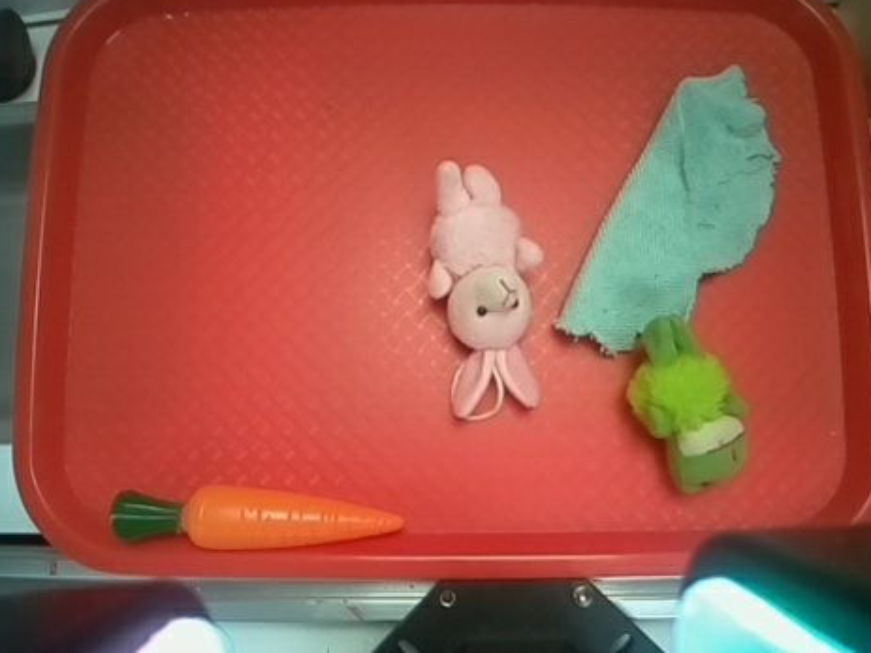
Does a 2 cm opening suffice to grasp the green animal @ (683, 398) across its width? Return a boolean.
False
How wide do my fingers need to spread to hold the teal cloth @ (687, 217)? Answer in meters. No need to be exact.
Roughly 0.07 m.
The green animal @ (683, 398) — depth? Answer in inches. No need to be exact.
Roughly 10 in.
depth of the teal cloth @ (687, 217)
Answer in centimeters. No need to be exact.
Roughly 29 cm.
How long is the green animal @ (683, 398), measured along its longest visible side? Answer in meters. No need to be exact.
Roughly 0.07 m.
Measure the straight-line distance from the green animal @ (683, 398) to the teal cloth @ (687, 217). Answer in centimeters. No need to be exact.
Roughly 9 cm.
